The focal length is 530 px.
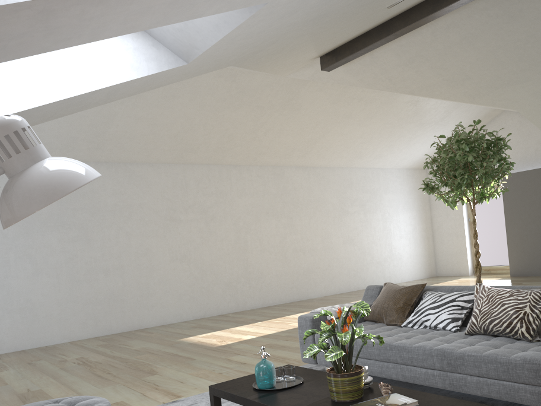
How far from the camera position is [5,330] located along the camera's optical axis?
777 centimetres

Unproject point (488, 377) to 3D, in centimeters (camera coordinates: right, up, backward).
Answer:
(124, -99, -285)

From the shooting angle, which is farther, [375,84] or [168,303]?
[168,303]

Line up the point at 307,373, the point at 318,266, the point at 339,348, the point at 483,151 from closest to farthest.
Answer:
the point at 339,348
the point at 307,373
the point at 483,151
the point at 318,266

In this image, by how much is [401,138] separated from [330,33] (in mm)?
6312

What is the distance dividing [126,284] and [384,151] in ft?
20.2

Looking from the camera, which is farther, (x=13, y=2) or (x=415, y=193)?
(x=415, y=193)

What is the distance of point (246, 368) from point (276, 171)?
617 centimetres

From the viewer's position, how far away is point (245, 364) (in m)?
5.15

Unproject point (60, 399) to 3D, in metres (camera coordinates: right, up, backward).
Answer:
(-1.25, -1.18, -3.19)

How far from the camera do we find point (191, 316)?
933 centimetres

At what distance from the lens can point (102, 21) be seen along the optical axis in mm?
2233

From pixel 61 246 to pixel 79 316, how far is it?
1119 millimetres

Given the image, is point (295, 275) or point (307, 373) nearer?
point (307, 373)

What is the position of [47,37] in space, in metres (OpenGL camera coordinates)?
(-0.85, 0.63, -2.16)

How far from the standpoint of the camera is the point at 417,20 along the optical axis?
5.92 m

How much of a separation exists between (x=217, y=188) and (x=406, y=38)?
4640mm

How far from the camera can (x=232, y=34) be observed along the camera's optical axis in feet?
11.5

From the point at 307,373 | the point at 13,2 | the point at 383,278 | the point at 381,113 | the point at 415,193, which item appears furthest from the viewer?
the point at 415,193

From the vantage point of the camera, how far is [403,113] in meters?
10.3

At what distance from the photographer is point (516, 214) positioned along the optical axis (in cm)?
1097

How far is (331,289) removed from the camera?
36.6ft

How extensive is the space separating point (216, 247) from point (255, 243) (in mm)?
861
